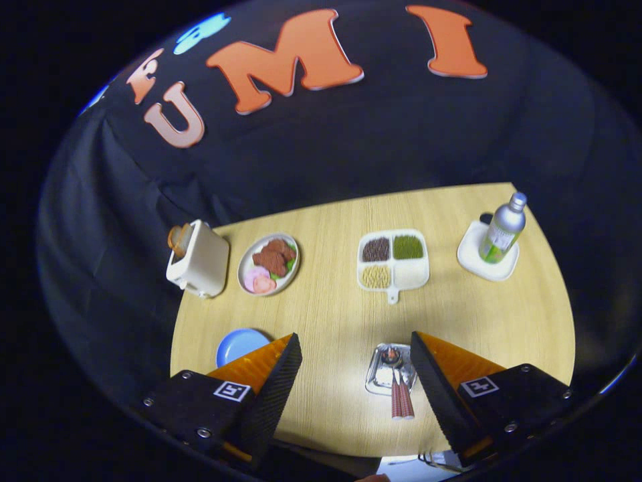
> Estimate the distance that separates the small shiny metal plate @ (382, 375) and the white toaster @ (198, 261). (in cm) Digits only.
56.7
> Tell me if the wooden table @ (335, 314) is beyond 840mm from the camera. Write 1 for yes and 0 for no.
0
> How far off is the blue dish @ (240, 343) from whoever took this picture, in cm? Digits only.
47.5
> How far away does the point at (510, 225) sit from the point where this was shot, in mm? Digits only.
252
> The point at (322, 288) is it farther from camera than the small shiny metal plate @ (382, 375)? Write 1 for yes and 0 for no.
1
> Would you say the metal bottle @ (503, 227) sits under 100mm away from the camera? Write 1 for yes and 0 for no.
0
